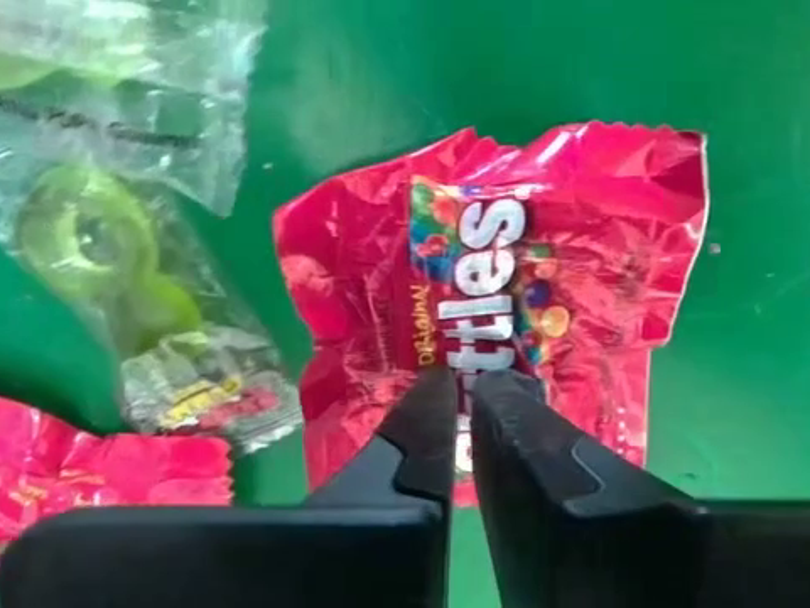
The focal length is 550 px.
The left/right gap between the gripper fingers and the red pack at <485, 255> measures 0.001 m right.
To line the gripper up with the wrapper at <230, 380>, it needs to move 0.052 m left.
From the wrist cam's viewpoint, getting the tool on the red pack at <485, 255> means going up.
In the pointing direction, the distance still to close between the jaws and the wrapper at <230, 380> is 0.012 m.
